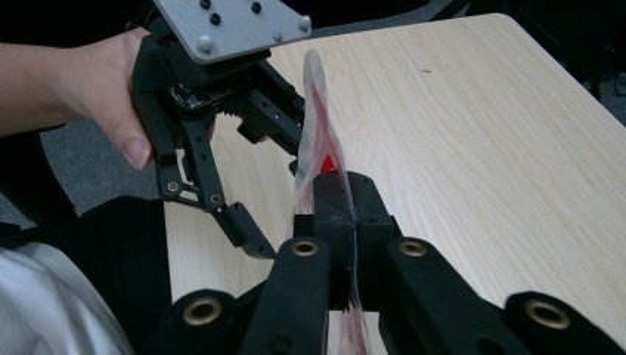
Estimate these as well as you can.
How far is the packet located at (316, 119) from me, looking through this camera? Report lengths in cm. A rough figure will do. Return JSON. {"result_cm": 12}
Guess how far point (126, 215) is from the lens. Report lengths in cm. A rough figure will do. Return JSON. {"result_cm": 43}
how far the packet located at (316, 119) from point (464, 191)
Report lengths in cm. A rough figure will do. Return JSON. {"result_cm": 30}
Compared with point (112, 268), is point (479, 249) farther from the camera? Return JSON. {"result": false}
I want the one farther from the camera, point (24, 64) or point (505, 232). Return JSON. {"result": "point (505, 232)"}
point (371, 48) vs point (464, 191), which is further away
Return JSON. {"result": "point (371, 48)"}
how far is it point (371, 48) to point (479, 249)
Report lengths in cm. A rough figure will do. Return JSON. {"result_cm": 33}
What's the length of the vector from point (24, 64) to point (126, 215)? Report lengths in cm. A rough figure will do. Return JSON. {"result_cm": 26}
